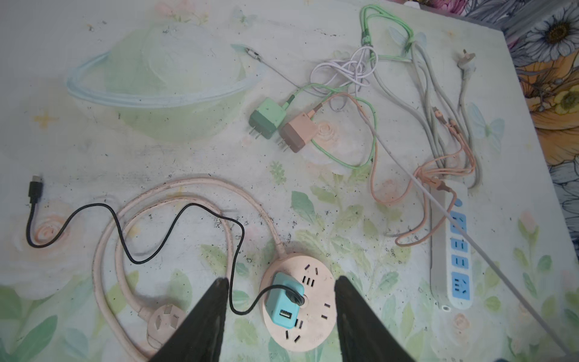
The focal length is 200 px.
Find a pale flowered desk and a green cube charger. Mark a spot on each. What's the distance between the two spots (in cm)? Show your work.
Pale flowered desk: pixel (157, 150), depth ≈ 27.8 cm
Green cube charger: pixel (266, 118), depth ≈ 29.9 cm
Gap in the image plane ≈ 15.4 cm
Depth gap = 29.9 − 27.8 = 2.1 cm
Distance = √(gap in the image plane² + depth gap²) = √(15.4² + 2.1²) = 15.5 cm
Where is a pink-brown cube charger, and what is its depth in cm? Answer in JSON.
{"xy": [298, 133], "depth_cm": 30.4}
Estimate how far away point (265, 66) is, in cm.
35.1
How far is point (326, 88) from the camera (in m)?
0.371
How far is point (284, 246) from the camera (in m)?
0.275
